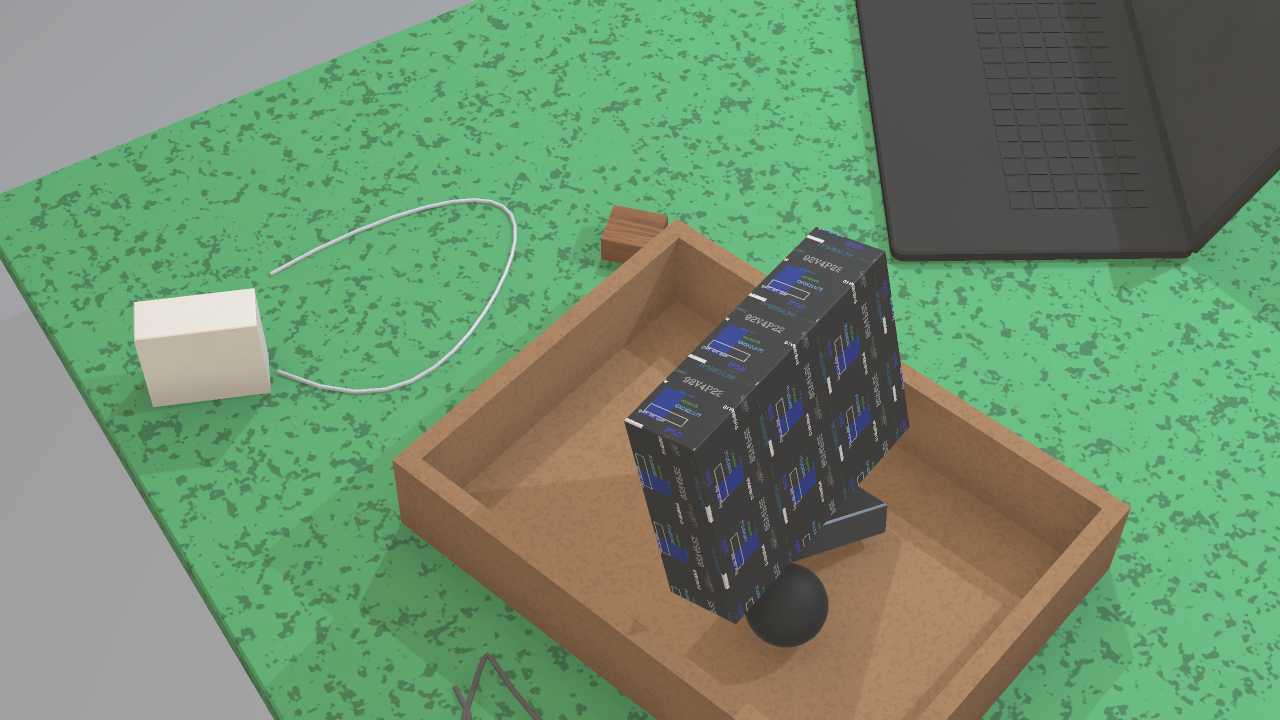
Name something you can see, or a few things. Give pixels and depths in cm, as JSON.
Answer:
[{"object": "box", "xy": [771, 422], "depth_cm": 125.1}]

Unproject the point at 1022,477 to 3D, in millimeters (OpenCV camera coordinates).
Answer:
(264, 81, 1385)

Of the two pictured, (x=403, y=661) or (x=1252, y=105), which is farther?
(x=1252, y=105)

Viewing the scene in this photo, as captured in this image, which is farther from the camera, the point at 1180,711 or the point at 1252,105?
the point at 1252,105

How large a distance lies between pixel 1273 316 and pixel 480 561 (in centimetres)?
65.1

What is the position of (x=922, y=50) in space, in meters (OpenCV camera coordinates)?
(0.243, -0.266, 1.721)

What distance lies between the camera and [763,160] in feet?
5.422

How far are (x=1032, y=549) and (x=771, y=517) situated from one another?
0.747 ft

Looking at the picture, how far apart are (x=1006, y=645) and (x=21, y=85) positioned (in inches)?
77.05

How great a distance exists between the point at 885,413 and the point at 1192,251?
365 mm

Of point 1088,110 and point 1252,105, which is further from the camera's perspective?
point 1088,110

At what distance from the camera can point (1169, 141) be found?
5.387 ft

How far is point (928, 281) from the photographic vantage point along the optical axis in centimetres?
157.1

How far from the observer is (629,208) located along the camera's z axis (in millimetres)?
1585

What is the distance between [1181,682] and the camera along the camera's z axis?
134.7cm

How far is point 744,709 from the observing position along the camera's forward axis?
1246 mm

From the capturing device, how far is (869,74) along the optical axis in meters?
1.703

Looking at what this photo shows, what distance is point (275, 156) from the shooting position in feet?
5.412
